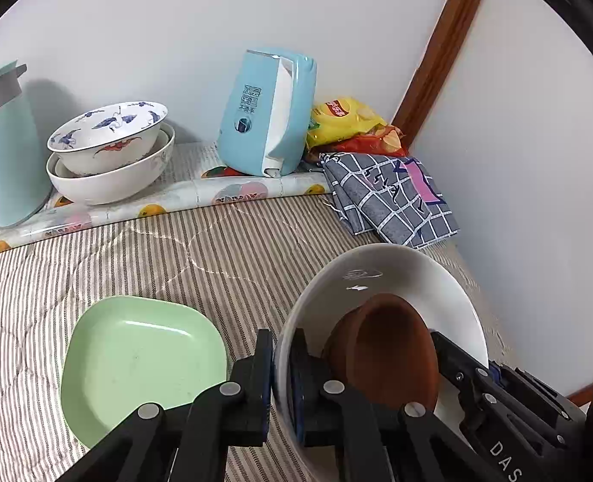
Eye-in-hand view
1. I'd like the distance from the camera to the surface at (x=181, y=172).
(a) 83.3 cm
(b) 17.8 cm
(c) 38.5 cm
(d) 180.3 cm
(c)
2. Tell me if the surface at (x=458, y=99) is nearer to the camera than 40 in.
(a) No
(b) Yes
(b)
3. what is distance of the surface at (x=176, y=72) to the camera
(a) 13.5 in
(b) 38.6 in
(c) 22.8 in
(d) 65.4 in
(a)
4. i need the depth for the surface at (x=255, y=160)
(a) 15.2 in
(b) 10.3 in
(a)
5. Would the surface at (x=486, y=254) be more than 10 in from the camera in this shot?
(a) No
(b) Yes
(b)
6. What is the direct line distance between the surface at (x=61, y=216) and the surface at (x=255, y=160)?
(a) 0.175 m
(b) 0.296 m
(b)
